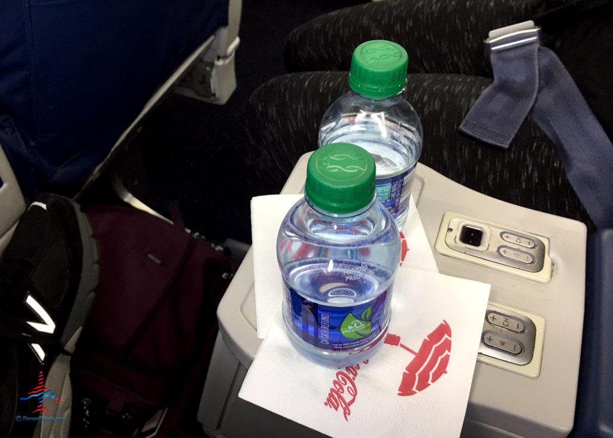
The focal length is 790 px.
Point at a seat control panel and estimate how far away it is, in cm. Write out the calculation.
Position in the image: (494, 246)
Opposite edges: (439, 229), (551, 264)
Size in pixels = sqrt((551 - 439)^2 + (264 - 229)^2) = 117 px
True size ≈ 7.1 cm
Depth = focal length * true size / size in pixels = 790 * 7.1 / 117 = 47.9 cm
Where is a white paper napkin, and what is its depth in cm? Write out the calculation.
Position in the image: (268, 251)
Opposite edges: (253, 259), (426, 236)
Size in pixels = sqrt((426 - 253)^2 + (259 - 236)^2) = 175 px
True size ≈ 10.6 cm
Depth = focal length * true size / size in pixels = 790 * 10.6 / 175 = 47.9 cm
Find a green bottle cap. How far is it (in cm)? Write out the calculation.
Position in the image: (340, 178)
Opposite edges: (321, 209), (359, 147)
Size in pixels = sqrt((359 - 321)^2 + (209 - 147)^2) = 73 px
True size ≈ 3.4 cm
Depth = focal length * true size / size in pixels = 790 * 3.4 / 73 = 36.8 cm
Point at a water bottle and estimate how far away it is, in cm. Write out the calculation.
Position in the image: (339, 260)
Opposite edges: (335, 365), (340, 143)
Size in pixels = sqrt((340 - 335)^2 + (365 - 143)^2) = 222 px
True size ≈ 12.2 cm
Depth = focal length * true size / size in pixels = 790 * 12.2 / 222 = 43.4 cm
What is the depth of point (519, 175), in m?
0.547
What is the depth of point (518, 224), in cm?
49.4
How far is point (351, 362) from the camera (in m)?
0.437
